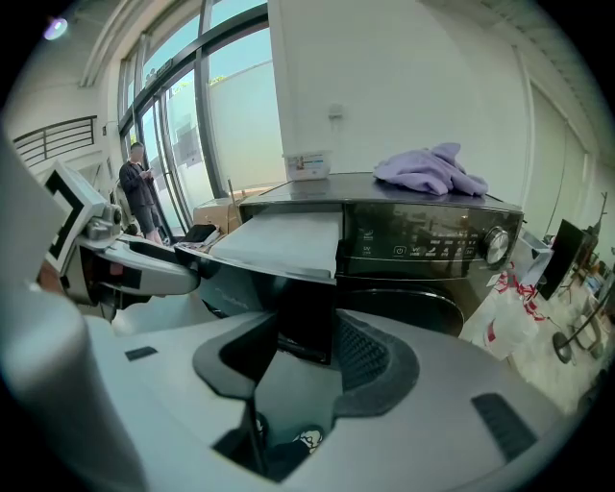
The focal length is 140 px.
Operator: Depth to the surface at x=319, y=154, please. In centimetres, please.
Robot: 39.4 centimetres
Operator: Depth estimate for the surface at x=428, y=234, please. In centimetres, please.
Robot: 17.5 centimetres
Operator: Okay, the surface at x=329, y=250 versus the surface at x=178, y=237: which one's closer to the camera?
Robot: the surface at x=329, y=250
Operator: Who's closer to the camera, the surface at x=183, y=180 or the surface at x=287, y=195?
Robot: the surface at x=287, y=195
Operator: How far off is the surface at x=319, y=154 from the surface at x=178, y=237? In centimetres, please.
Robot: 279.5 centimetres
